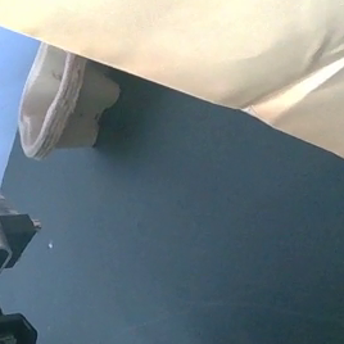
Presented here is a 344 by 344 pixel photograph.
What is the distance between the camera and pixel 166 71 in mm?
141

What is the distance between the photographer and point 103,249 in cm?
36.7

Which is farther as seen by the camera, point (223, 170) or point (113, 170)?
point (113, 170)

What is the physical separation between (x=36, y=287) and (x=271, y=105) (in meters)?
0.372

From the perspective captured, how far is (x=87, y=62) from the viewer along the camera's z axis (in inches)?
15.14

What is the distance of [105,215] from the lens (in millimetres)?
380

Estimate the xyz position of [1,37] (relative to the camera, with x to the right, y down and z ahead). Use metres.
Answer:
(-0.224, -0.175, 0.666)

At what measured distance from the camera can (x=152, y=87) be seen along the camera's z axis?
366 mm

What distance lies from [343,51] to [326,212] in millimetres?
93

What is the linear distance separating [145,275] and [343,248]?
0.145 metres

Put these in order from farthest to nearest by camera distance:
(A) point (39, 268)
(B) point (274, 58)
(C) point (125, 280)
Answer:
1. (A) point (39, 268)
2. (C) point (125, 280)
3. (B) point (274, 58)

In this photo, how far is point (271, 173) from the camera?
24.0 cm

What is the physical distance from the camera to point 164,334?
0.906 feet

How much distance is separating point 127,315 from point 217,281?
9.0 centimetres

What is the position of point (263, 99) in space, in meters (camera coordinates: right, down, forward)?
(0.028, -0.022, 0.159)

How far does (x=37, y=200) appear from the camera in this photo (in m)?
0.527

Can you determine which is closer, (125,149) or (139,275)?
(139,275)

